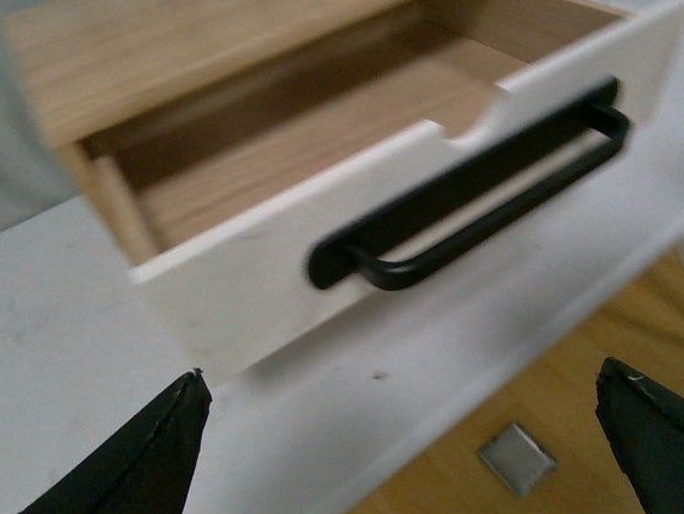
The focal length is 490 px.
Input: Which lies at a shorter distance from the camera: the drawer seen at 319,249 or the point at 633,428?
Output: That's the point at 633,428.
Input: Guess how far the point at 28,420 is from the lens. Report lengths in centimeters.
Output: Roughly 38 centimeters from the viewpoint.
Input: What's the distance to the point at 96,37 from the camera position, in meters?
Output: Looks like 0.33 meters.
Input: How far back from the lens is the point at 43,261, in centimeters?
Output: Maybe 51 centimeters.
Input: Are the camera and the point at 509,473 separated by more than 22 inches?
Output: yes
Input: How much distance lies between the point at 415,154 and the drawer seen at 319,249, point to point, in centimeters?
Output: Approximately 6 centimeters.
